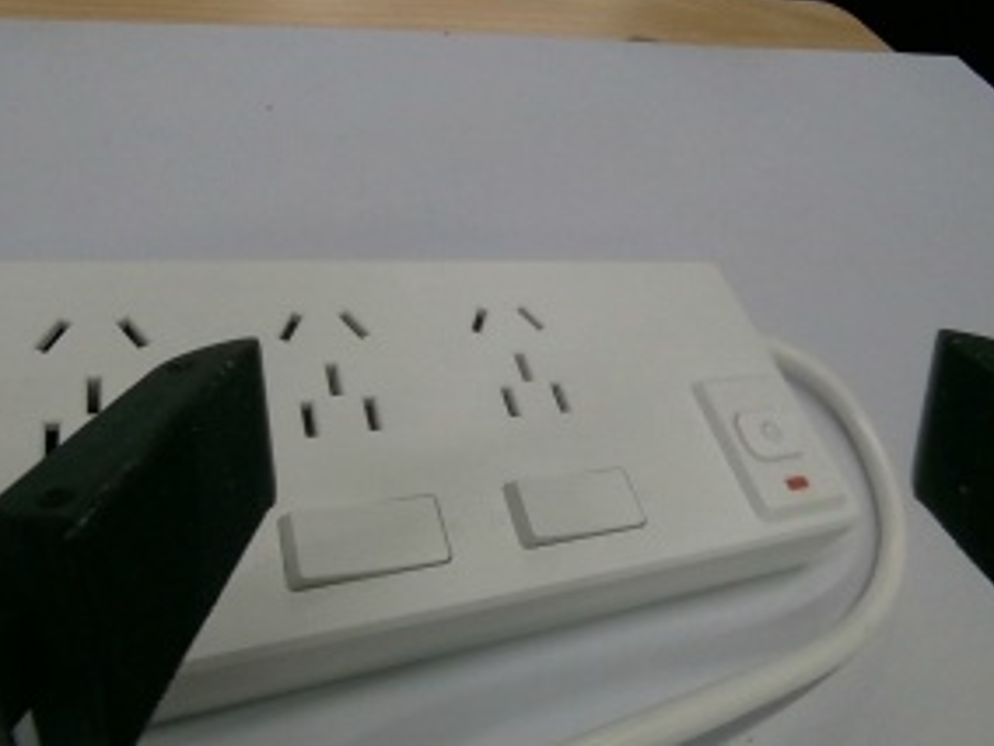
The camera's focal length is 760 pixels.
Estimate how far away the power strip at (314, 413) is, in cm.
15.9
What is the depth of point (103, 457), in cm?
6.8
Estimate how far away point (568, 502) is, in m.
0.155
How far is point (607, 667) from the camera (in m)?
0.163
